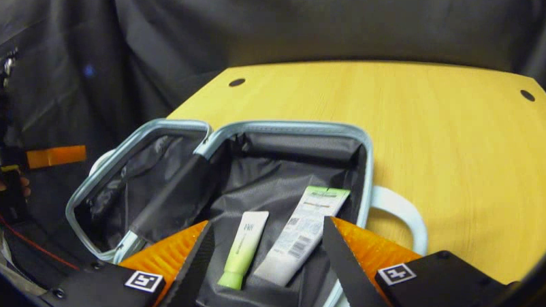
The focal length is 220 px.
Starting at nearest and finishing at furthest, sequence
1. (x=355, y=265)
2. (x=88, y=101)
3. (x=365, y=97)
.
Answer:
1. (x=355, y=265)
2. (x=365, y=97)
3. (x=88, y=101)

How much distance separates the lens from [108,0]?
41.6 cm

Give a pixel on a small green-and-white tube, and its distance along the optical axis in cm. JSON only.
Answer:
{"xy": [244, 248], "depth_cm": 25.0}

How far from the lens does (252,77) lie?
573 mm

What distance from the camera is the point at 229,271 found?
22.6cm

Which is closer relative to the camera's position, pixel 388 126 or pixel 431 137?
pixel 431 137

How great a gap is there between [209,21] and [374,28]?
45.6 cm

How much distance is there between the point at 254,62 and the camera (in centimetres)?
60.2

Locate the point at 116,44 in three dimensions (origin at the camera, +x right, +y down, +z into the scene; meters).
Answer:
(-0.560, -0.424, 0.531)

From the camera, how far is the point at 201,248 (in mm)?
107

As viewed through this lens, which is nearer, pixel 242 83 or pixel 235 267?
pixel 235 267

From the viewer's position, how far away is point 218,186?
0.327m

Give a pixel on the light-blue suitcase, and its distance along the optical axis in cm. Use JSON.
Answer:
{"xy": [280, 128], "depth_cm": 30.7}

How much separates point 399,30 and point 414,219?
1.708 ft

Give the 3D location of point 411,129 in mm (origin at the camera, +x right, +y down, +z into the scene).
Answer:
(243, -40, 323)

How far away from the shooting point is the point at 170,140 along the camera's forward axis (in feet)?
1.297

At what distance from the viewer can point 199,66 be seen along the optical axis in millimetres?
610

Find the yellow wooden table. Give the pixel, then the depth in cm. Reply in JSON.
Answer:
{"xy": [441, 153], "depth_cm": 27.1}

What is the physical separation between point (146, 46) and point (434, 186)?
874 mm

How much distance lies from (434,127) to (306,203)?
10.90 inches
